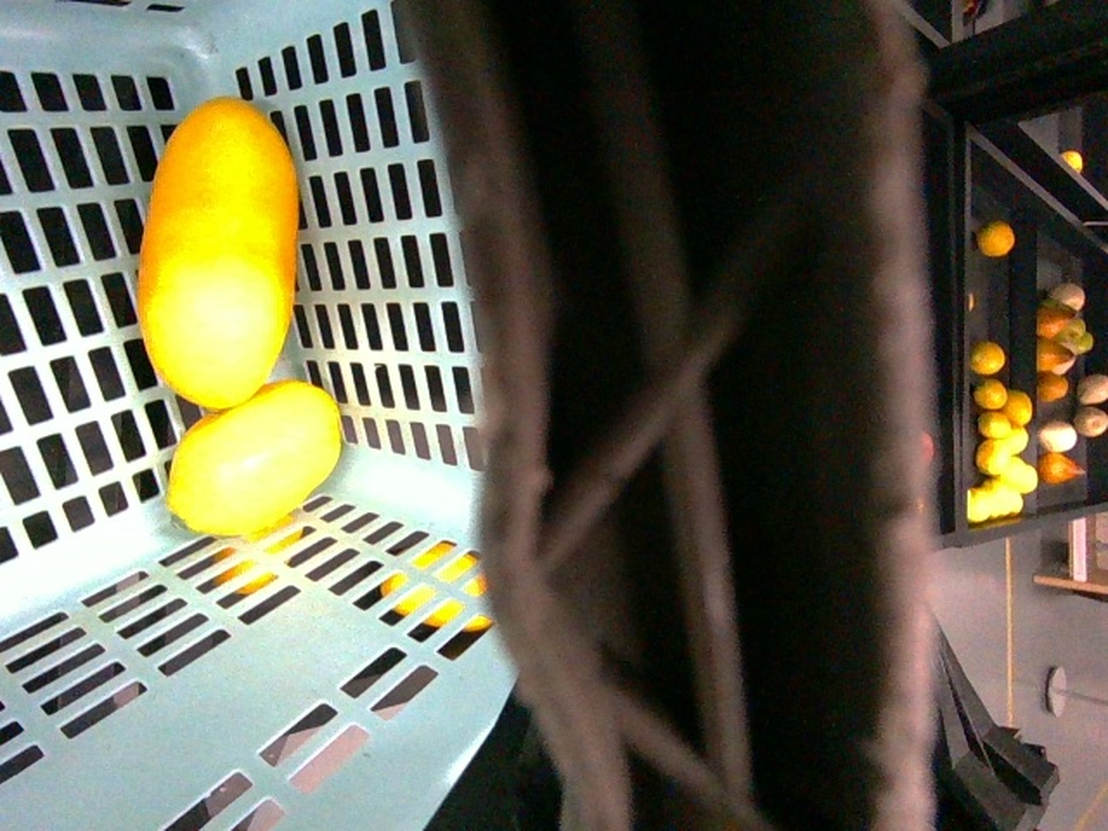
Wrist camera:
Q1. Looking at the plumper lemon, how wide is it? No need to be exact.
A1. That'd be about 5cm.

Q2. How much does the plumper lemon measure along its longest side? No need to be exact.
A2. 8cm.

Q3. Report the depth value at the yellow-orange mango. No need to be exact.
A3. Maybe 25cm.

